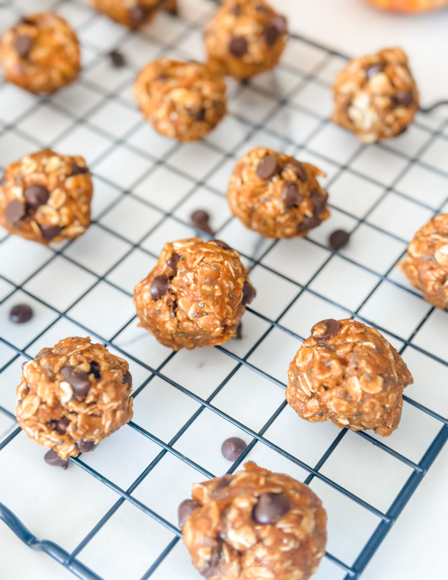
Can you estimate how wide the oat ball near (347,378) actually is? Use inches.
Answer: about 1.3 inches
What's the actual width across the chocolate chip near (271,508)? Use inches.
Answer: about 0.4 inches
